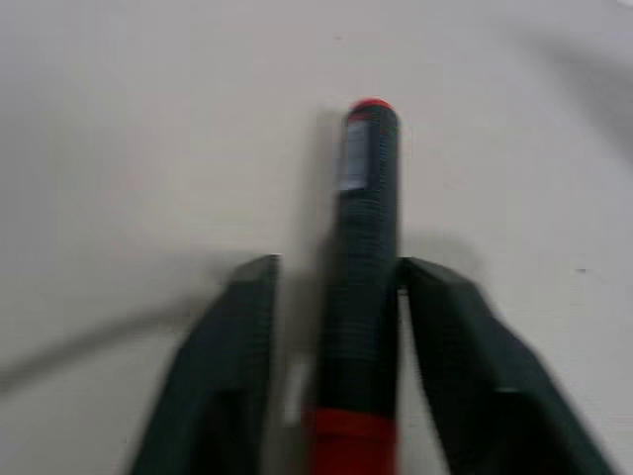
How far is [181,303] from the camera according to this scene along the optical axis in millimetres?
103

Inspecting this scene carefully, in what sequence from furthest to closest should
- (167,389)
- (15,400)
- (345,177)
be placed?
(345,177), (15,400), (167,389)

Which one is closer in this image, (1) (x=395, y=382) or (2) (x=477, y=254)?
(1) (x=395, y=382)

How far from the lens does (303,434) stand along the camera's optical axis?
96mm

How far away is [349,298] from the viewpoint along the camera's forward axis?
0.097 meters

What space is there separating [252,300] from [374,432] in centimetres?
3.9

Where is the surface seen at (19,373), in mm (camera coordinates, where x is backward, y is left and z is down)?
(-90, 69, 32)

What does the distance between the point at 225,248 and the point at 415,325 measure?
5.6 cm

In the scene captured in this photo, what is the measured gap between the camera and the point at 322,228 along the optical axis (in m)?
0.117

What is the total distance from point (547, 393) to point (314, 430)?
0.161 ft

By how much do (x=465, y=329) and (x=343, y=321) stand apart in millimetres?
32

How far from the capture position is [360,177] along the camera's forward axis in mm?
117

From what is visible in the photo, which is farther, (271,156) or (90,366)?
(271,156)

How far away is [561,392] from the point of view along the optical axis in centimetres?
6.4

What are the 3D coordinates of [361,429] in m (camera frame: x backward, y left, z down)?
(-0.083, -0.010, 0.041)

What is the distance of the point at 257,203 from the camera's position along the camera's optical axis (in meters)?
0.121

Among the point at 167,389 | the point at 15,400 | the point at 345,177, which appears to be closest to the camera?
the point at 167,389

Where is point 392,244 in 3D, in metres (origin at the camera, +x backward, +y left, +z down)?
(-0.107, -0.021, 0.002)

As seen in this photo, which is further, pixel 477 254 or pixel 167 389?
pixel 477 254

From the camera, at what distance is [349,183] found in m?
0.118

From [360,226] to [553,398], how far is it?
0.198 ft

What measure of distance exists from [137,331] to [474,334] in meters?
0.079

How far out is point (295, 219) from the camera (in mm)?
118
